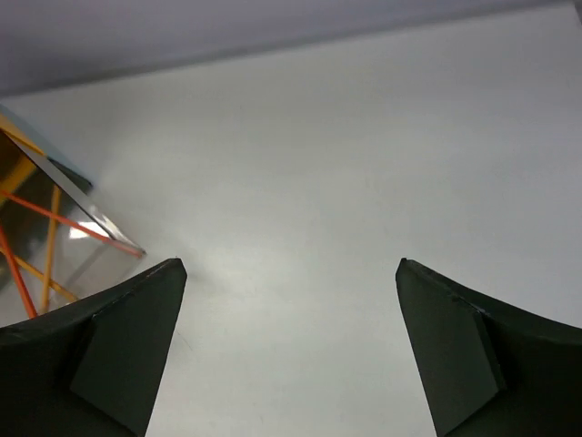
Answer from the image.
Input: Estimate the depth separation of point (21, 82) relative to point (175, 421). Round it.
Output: around 0.26 meters
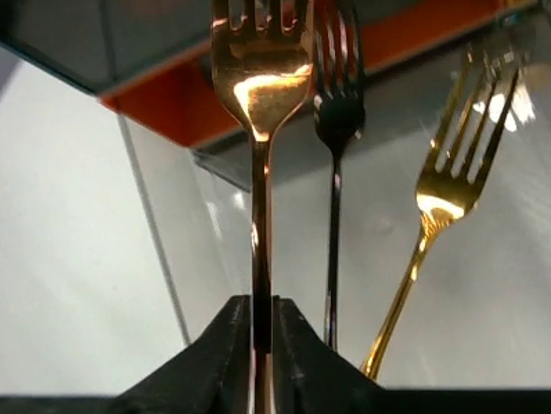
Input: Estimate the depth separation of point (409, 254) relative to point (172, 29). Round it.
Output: around 0.12 meters
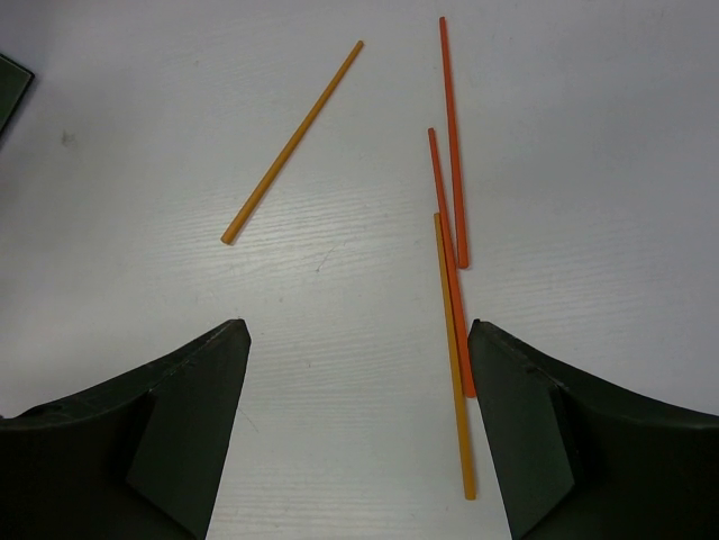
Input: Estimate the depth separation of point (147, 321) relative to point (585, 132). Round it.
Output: around 0.06 meters
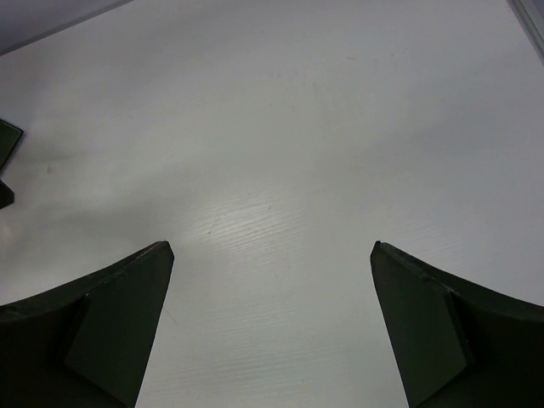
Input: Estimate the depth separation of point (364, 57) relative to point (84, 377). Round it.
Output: around 0.31 meters
